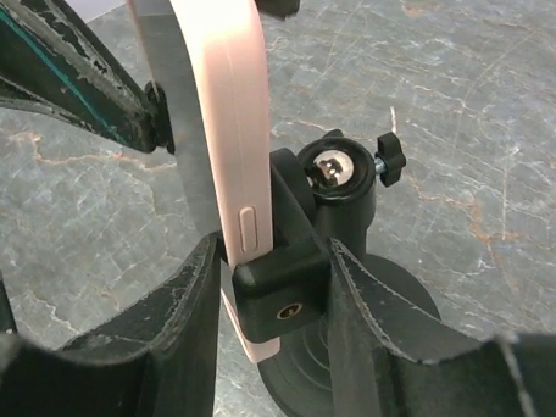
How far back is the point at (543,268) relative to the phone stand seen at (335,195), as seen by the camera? 15.3 centimeters
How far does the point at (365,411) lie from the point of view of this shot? 8.3 centimeters
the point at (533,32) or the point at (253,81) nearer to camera The point at (253,81)
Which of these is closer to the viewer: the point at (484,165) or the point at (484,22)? The point at (484,165)
